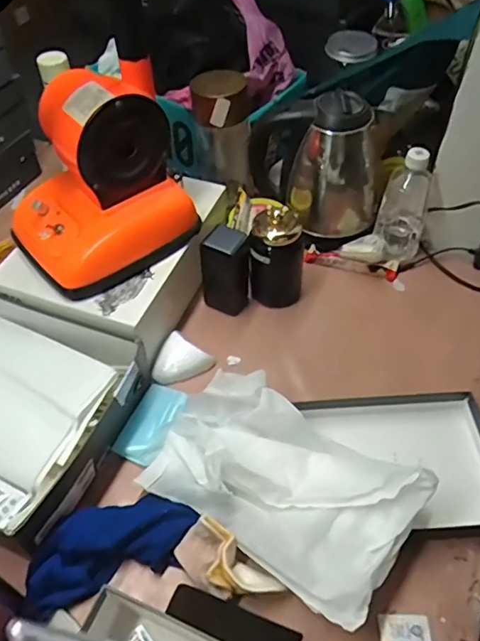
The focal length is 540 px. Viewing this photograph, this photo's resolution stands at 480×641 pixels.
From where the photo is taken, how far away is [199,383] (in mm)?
724

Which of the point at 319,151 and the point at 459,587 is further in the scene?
the point at 319,151

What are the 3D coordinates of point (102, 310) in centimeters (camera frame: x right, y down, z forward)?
(-17.2, -1.2, 67.1)

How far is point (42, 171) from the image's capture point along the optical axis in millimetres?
1012

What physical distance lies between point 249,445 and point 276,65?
643 mm

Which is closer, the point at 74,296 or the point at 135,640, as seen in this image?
the point at 135,640

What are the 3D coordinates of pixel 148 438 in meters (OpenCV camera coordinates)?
(-0.113, 0.145, 0.665)

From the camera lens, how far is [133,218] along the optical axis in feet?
2.221

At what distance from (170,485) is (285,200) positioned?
0.471m

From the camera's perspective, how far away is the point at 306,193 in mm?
841

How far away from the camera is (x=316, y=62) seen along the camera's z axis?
42.38 inches

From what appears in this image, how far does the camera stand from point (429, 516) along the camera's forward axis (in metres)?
0.614

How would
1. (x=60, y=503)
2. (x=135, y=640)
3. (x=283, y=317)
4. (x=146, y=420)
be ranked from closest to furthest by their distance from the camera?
(x=135, y=640) → (x=60, y=503) → (x=146, y=420) → (x=283, y=317)

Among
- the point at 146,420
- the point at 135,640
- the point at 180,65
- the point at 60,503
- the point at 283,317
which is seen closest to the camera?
the point at 135,640

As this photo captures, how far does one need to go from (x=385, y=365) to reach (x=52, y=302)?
0.467 meters

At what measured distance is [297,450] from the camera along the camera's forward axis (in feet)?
2.053

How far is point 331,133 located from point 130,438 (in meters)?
0.491

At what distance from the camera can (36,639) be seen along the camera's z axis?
0.334m

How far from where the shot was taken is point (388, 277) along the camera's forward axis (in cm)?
84.0

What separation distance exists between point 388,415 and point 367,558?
19.8cm

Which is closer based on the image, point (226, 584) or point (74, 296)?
point (226, 584)

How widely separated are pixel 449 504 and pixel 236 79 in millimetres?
618

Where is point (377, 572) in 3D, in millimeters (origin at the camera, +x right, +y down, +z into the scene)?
(133, 245, 528)
